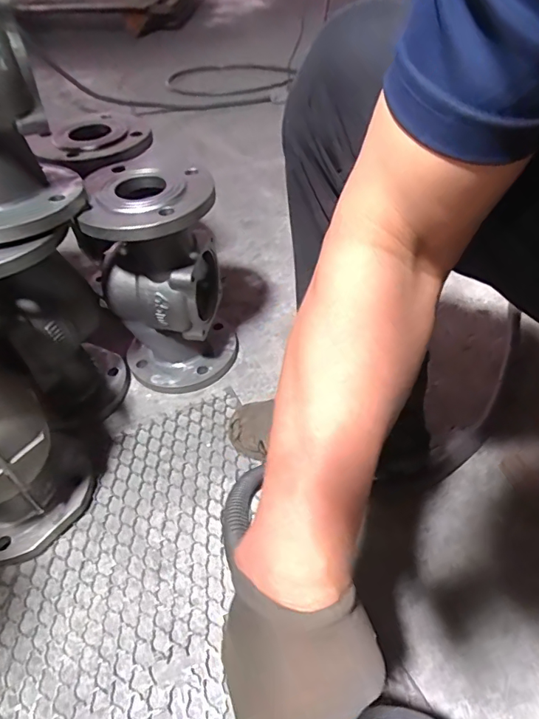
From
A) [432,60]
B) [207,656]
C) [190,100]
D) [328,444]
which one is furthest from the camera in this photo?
[190,100]

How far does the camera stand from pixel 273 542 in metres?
0.251

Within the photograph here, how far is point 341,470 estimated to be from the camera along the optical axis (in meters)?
0.253

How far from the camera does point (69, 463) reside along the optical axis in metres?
0.632

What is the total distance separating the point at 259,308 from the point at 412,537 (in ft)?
1.602

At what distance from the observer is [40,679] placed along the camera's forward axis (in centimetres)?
47.6

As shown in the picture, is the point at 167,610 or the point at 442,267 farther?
the point at 167,610

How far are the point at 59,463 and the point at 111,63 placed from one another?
1.978 metres

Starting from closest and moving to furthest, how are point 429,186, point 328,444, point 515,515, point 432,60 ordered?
point 432,60, point 429,186, point 328,444, point 515,515

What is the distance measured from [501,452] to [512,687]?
0.279 metres

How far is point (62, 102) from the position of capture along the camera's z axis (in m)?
1.596

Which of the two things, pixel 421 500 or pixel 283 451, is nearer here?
pixel 283 451

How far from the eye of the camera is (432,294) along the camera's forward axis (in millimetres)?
293

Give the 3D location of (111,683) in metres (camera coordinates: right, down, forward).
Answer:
(-0.159, 0.327, 0.473)

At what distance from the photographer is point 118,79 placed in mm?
1792

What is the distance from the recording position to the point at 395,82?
0.226 m

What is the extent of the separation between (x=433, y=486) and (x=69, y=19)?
255.7 centimetres

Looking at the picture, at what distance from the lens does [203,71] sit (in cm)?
192.8

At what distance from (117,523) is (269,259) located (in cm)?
61.4

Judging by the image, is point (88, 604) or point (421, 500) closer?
point (88, 604)

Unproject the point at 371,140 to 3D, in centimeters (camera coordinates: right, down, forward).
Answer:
(5.6, -12.0, 25.8)

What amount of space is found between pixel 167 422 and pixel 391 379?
485 millimetres

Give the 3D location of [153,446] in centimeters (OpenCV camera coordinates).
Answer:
(-16.5, 12.4, 66.7)
